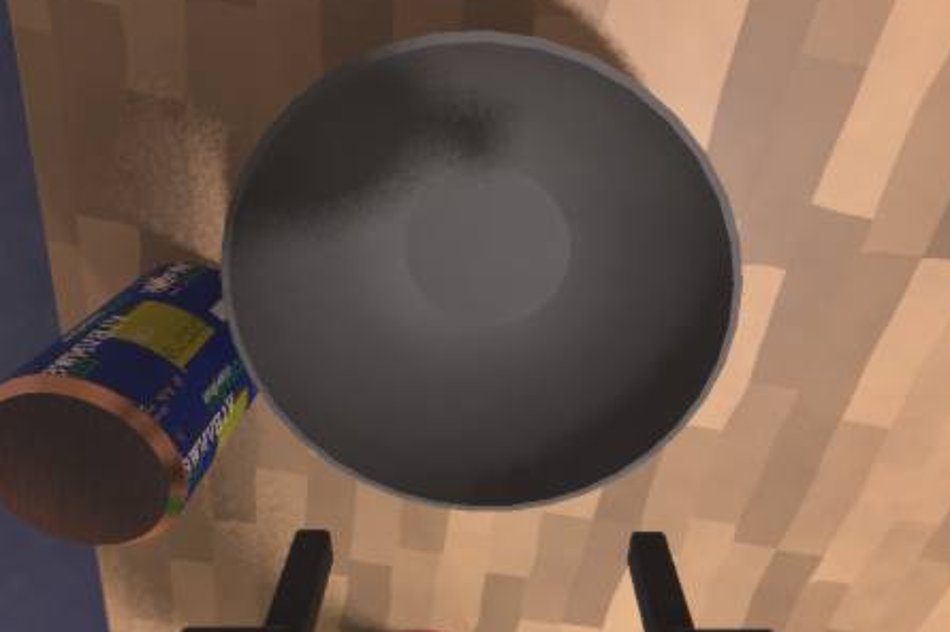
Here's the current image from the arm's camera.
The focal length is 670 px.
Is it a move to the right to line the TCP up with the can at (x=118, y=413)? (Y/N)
N

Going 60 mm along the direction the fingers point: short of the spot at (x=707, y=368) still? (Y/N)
Y

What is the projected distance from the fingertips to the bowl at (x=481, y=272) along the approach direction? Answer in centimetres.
About 18.0 cm, forward only.

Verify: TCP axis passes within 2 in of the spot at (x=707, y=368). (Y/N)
N

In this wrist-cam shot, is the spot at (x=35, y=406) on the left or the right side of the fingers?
Left, that's it.

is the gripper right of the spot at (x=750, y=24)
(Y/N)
N

